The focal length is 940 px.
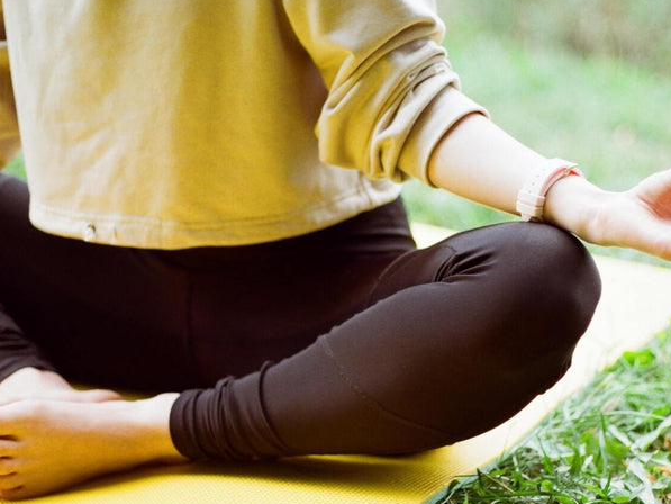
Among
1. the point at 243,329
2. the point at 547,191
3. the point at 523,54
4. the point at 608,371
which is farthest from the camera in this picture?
the point at 523,54

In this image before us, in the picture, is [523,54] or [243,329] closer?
[243,329]

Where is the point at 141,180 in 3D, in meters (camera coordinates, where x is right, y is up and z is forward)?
(-0.23, 0.08, 1.10)

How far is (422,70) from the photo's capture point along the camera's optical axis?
1003 millimetres

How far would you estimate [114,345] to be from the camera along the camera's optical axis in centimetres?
127

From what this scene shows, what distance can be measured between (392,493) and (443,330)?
228 mm

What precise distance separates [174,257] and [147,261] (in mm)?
41

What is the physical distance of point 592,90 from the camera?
10.5 ft

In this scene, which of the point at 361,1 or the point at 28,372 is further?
the point at 28,372

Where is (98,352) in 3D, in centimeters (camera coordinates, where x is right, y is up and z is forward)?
(-32, -14, 129)

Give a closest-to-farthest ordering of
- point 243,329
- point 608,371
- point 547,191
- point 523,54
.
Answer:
point 547,191
point 243,329
point 608,371
point 523,54

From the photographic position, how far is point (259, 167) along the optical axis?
3.57ft

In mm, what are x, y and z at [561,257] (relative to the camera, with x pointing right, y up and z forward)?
(232, -5, 949)

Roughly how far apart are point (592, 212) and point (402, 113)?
22 centimetres

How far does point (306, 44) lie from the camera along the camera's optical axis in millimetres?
1044

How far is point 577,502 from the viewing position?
40.6 inches

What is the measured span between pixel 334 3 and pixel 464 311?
0.35 m

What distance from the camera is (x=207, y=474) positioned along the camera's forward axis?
1.10 metres

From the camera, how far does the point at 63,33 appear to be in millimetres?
1111

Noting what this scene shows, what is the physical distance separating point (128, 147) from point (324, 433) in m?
0.40

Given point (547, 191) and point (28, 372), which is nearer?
point (547, 191)

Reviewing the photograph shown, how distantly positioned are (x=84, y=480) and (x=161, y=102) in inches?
17.5

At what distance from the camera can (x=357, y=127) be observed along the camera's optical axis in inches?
40.2
